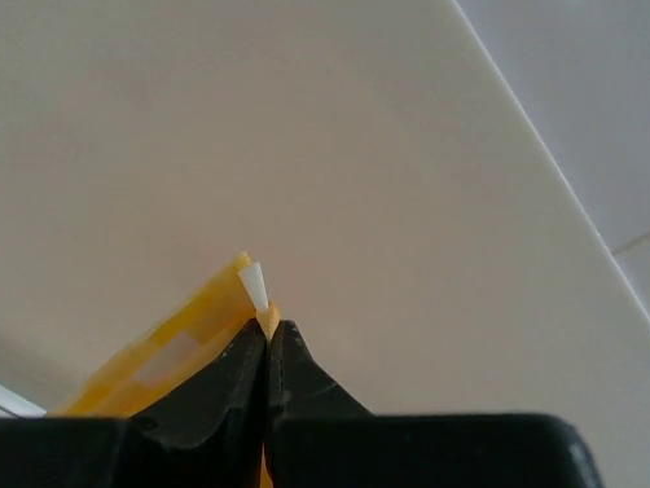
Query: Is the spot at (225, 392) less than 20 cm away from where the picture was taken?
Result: yes
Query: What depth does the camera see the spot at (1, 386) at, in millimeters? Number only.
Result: 490
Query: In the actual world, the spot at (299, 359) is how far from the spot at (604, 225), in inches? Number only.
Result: 15.9
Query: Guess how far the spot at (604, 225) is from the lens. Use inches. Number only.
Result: 16.9
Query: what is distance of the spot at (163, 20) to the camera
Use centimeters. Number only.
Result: 30.2
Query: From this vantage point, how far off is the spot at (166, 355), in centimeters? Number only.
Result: 16.1
